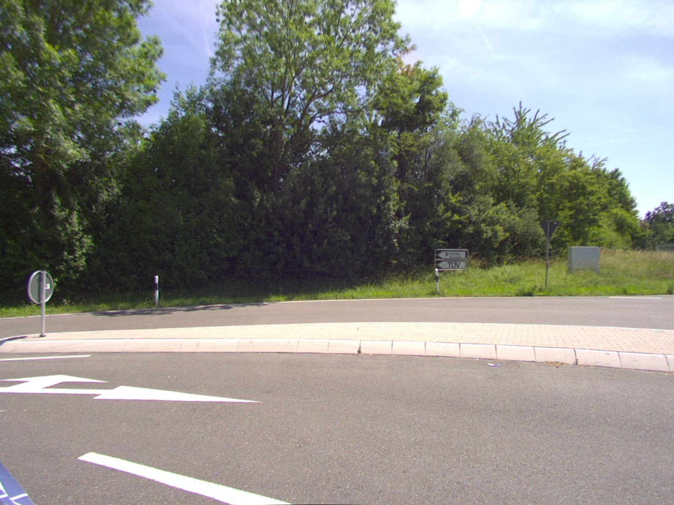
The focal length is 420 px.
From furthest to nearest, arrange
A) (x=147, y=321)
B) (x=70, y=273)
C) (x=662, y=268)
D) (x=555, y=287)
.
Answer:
(x=662, y=268), (x=555, y=287), (x=70, y=273), (x=147, y=321)

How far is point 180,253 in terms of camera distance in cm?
1673

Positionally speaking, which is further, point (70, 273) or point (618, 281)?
point (618, 281)

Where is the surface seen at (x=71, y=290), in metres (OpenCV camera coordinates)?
(-10.17, 1.42, 15.66)

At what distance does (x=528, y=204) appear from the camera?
79.8 feet

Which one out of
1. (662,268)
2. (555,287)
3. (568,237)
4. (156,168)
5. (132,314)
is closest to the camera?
(132,314)

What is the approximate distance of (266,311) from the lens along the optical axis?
1239 cm

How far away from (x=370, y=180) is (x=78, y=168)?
11726 millimetres

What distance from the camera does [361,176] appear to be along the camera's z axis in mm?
17617

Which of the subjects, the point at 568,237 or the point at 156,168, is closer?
the point at 156,168

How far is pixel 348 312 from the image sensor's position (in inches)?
470

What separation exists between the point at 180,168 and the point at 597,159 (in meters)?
38.3

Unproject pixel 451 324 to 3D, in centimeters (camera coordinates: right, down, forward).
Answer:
(229, 141, 859)

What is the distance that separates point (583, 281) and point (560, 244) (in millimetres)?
7883

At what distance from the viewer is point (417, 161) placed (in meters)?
22.2

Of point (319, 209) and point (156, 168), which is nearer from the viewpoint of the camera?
point (319, 209)

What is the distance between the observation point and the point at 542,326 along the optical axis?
7989 millimetres

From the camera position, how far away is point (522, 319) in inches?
400

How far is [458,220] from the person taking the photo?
820 inches

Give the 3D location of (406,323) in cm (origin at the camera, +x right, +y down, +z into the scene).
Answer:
(161, 162, 992)

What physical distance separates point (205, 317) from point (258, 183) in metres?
9.53

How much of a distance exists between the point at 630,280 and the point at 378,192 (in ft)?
38.3

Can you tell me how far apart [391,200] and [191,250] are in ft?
30.4
